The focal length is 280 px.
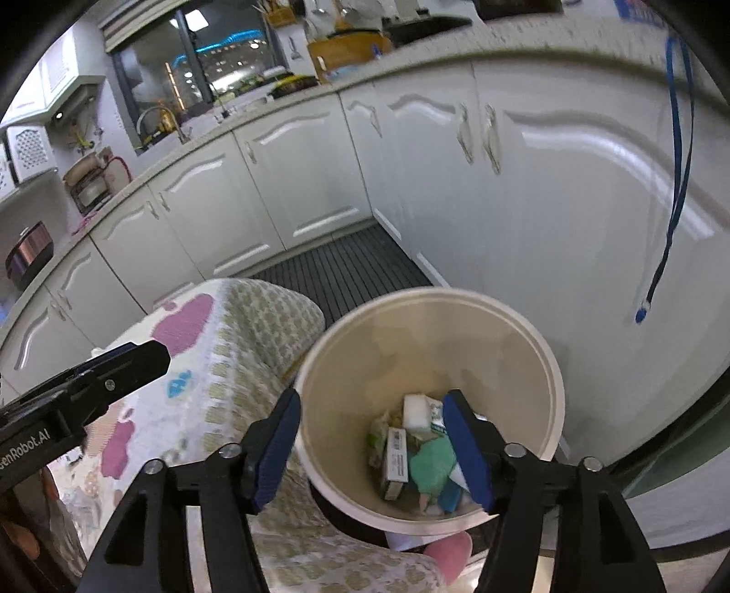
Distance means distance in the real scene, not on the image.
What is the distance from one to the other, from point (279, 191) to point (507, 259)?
1.061m

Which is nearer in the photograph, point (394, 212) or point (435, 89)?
point (435, 89)

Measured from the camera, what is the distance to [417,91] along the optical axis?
0.422 m

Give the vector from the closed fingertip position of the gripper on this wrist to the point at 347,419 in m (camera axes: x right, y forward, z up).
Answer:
(-0.027, 0.237, -0.093)

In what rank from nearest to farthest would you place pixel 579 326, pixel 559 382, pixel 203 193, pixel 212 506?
pixel 212 506, pixel 559 382, pixel 579 326, pixel 203 193

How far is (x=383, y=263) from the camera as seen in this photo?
114.5 cm

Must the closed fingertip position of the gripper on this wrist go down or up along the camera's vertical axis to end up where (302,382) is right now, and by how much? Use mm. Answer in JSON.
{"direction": "down", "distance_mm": 25}

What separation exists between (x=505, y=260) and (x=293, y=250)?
1.129 meters

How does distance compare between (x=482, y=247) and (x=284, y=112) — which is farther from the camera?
(x=284, y=112)

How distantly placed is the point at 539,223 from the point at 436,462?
1.213 ft

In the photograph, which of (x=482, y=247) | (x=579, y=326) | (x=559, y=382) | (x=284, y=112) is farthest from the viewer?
(x=284, y=112)

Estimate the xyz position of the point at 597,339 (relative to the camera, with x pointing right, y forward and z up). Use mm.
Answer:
(306, 283, -20)

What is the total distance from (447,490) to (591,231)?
1.292 feet

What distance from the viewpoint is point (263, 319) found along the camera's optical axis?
1.386 ft

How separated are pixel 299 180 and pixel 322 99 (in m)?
0.394

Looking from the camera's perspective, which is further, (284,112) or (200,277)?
(200,277)

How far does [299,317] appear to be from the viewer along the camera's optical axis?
0.497 m

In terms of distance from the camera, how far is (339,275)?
1175 millimetres

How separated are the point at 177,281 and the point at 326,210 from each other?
873mm

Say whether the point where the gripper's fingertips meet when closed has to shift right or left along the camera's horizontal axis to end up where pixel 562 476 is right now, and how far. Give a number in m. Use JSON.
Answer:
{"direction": "right", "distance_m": 0.058}

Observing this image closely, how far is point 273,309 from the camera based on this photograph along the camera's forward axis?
441 mm

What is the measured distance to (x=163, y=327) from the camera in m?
0.323

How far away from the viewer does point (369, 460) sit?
40.2 centimetres

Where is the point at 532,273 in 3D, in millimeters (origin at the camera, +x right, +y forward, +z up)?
(262, 386, 79)

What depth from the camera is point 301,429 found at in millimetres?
252

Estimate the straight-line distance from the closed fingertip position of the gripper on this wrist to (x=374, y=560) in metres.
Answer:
0.174

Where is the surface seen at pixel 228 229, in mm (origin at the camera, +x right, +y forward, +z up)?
(-657, 1172, 448)
